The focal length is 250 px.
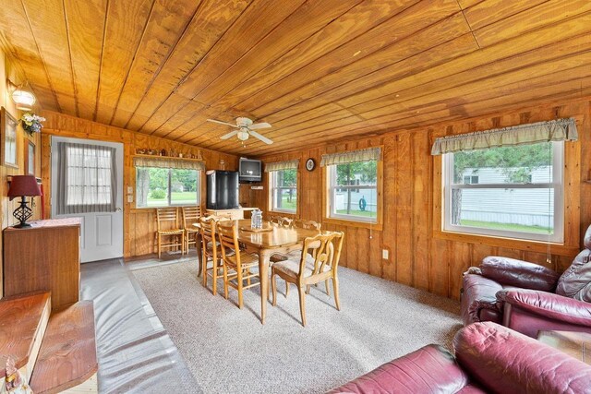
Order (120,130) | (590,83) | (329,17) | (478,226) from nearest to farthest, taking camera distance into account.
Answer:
1. (329,17)
2. (590,83)
3. (478,226)
4. (120,130)

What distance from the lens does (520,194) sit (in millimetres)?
2584

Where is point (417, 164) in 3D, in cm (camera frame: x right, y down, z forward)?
(155, -41, 322)

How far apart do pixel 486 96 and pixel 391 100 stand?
2.56 ft

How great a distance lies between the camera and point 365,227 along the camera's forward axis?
3.84 m

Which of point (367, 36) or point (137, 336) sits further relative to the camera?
point (137, 336)

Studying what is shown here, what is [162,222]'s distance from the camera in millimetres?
5031

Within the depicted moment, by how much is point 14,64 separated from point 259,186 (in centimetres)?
421

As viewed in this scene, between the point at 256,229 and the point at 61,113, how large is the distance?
12.3 feet

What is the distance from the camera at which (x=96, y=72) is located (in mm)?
2365

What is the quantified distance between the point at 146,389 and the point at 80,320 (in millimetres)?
1051

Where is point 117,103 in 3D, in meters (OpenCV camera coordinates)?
(-2.27, -1.19, 3.24)

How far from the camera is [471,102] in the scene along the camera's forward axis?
2361 millimetres

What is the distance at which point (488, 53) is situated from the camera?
1.62m

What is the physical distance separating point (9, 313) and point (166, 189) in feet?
11.6

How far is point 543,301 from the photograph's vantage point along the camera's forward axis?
148 centimetres

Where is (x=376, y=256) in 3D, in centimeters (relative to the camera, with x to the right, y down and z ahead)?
(118, 86, 369)

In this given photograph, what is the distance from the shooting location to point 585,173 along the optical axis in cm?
215

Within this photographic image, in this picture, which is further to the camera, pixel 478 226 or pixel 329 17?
pixel 478 226

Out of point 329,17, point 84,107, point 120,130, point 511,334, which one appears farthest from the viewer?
point 120,130

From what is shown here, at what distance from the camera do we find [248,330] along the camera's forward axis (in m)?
2.28

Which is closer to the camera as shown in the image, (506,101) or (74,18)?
(74,18)

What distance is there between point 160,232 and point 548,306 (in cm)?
520
